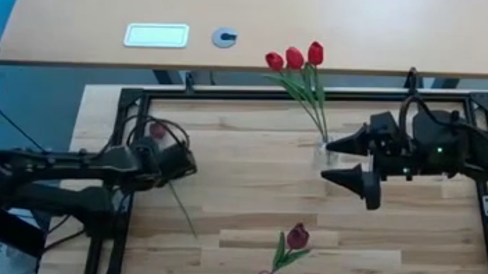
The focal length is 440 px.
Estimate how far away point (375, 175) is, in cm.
66.5
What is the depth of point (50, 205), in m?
0.820
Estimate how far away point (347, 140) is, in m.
0.762
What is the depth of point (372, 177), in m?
0.661
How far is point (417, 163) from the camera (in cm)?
68.8
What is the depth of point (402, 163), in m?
0.694
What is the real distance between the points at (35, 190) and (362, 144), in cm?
59.1
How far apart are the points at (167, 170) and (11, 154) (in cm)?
27.8
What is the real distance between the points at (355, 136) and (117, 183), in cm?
46.0
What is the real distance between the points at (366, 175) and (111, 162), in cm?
47.6
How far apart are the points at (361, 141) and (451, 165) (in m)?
0.156
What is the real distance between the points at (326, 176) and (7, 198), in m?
0.516
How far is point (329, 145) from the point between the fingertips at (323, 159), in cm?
3.3
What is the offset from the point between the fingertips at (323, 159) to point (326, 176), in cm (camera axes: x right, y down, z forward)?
0.3, 2.8, -2.8
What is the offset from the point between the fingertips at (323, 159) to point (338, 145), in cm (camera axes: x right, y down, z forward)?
2.8, -2.4, 1.7
